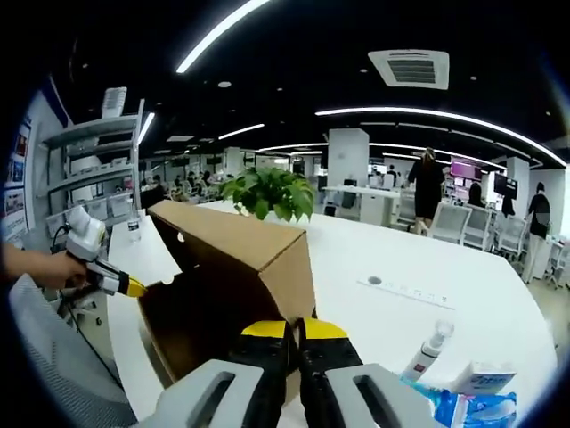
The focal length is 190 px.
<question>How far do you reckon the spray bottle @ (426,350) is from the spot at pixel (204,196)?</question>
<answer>590.0 cm.</answer>
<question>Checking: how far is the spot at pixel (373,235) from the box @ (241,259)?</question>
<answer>85.2 cm.</answer>
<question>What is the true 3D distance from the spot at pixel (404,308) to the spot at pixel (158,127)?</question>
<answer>582.4 cm.</answer>
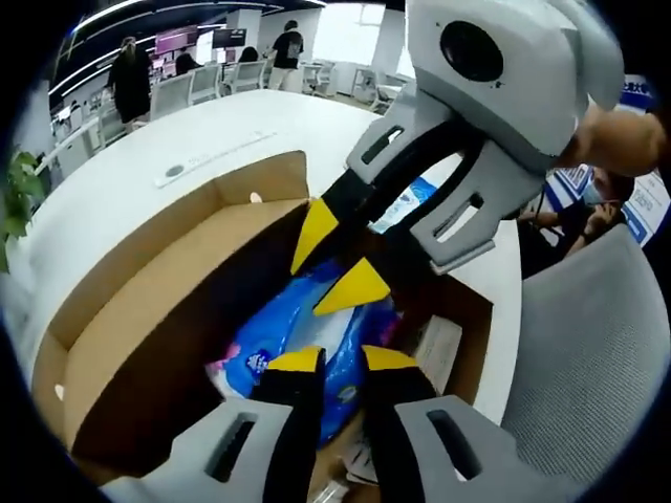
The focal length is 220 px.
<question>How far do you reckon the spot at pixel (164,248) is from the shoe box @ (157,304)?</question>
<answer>13.1 cm.</answer>
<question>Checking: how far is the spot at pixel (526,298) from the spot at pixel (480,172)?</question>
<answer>30.5 cm.</answer>
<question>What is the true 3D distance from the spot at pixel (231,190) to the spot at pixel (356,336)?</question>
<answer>20.3 cm.</answer>
